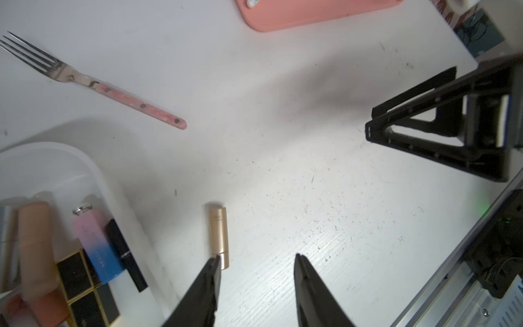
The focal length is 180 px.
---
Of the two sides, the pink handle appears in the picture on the left.
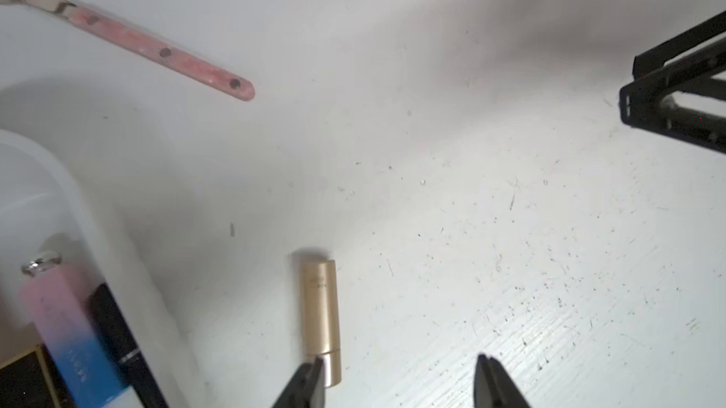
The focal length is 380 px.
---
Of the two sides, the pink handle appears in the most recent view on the left.
